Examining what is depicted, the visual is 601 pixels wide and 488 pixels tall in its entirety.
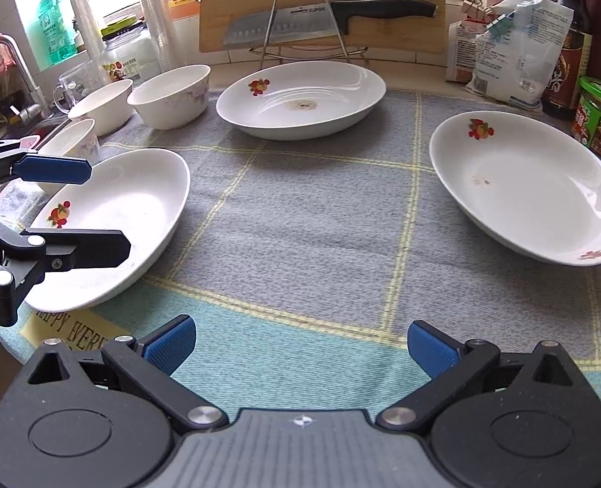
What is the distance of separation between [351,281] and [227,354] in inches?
3.40

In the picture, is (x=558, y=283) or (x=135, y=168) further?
(x=135, y=168)

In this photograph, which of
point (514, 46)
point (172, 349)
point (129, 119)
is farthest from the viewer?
point (129, 119)

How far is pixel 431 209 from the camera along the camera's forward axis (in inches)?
9.12

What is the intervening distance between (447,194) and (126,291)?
25.5 centimetres

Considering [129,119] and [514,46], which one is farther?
[129,119]

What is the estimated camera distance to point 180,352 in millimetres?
117

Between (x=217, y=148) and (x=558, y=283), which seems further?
(x=217, y=148)

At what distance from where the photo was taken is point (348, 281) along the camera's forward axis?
0.660 feet

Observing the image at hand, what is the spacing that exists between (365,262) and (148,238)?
165mm

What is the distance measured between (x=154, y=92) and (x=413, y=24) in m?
0.35

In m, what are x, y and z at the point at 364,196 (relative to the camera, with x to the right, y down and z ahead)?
(0.050, -0.037, 0.249)

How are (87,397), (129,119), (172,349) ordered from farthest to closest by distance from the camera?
(129,119) > (172,349) > (87,397)

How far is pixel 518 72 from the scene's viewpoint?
0.953 feet

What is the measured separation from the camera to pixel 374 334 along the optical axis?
0.574ft

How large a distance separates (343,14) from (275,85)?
12.9 centimetres

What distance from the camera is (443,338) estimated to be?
0.10 metres

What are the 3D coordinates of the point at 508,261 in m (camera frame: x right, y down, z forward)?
(0.141, 0.012, 0.191)

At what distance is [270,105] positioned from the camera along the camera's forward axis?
360mm

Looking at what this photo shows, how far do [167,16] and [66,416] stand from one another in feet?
1.99

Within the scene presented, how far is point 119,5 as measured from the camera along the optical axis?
60.1 cm

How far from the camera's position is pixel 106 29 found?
0.42m

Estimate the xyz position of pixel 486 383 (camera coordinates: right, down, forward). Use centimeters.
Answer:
(5.0, 3.8, 7.3)
